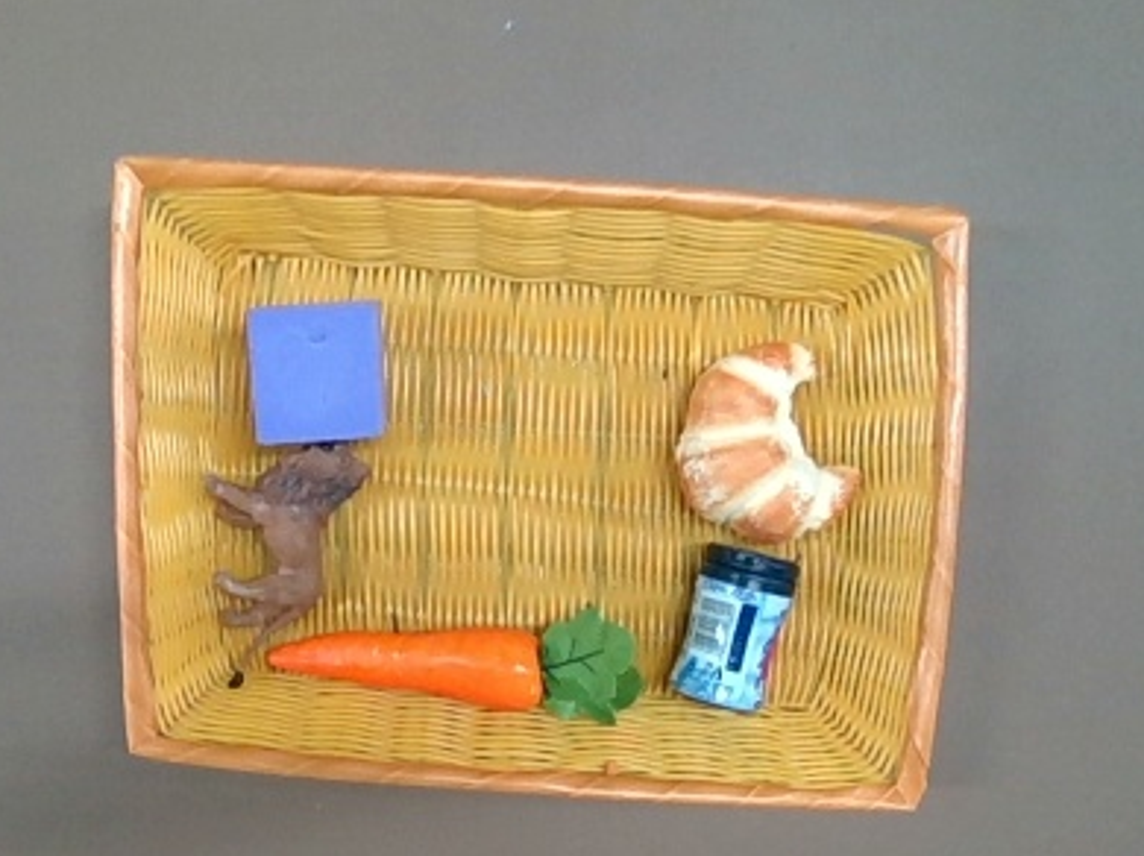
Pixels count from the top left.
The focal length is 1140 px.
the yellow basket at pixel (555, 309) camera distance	57.0 cm
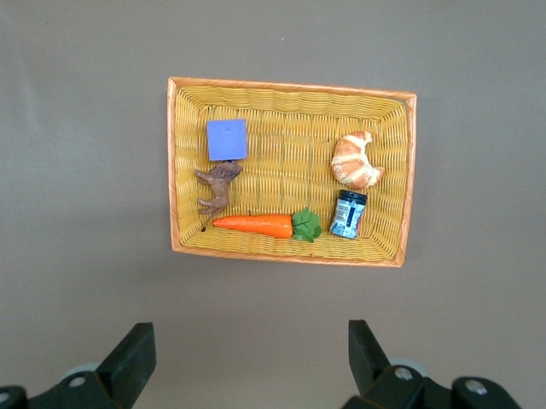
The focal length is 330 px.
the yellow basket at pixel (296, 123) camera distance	57.0 cm
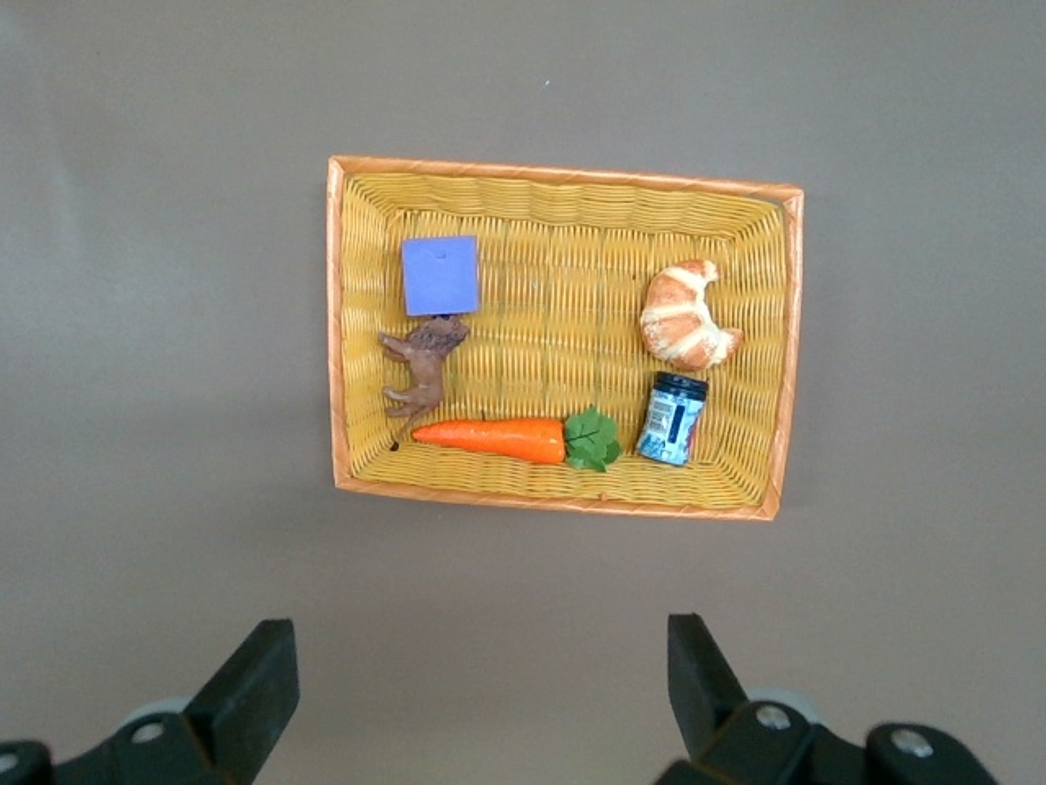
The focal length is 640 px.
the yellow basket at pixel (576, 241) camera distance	57.1 cm
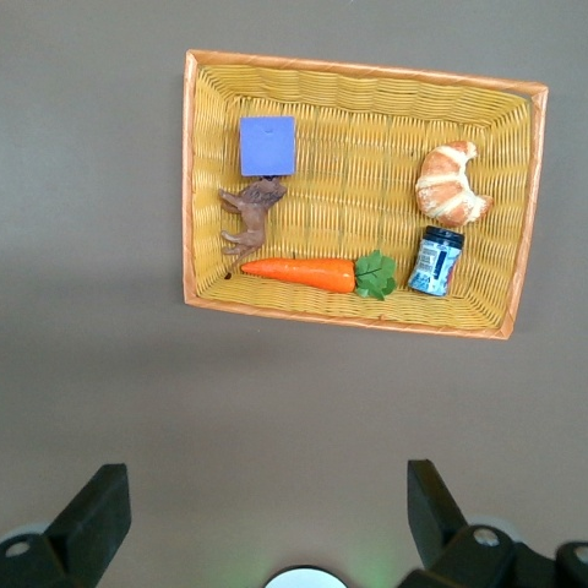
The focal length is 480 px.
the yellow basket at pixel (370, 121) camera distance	56.2 cm
